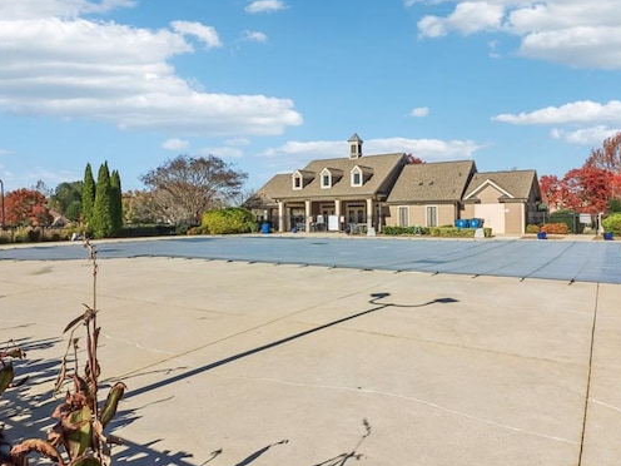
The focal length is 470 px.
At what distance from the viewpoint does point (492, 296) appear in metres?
9.37

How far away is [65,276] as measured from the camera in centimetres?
1368

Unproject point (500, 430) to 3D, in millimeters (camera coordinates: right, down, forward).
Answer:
(1474, 1531, 3651)

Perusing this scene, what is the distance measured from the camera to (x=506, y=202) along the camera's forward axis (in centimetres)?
3570

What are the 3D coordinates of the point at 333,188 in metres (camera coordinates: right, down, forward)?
(2.11, -4.05, 42.40)

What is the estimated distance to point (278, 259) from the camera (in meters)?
17.4

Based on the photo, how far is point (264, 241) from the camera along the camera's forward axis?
101 feet

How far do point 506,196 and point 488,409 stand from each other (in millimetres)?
34691

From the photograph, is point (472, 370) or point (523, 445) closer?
point (523, 445)

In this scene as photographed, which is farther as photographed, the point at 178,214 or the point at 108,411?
the point at 178,214

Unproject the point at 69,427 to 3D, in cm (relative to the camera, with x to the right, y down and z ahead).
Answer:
(-84, 68, 166)

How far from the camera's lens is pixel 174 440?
3.57m

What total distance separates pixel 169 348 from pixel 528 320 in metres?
5.34

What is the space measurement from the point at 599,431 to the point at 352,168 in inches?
1605

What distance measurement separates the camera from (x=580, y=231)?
36442 millimetres

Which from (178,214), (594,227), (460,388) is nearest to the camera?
(460,388)

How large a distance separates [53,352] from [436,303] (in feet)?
20.1

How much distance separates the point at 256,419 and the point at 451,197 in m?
35.9

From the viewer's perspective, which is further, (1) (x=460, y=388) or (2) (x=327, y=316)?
(2) (x=327, y=316)

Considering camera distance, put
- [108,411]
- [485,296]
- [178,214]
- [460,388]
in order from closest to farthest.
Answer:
[108,411] < [460,388] < [485,296] < [178,214]

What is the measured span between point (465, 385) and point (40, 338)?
5668 millimetres

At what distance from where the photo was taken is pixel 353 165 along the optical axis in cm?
4457

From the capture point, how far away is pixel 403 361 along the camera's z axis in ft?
17.4
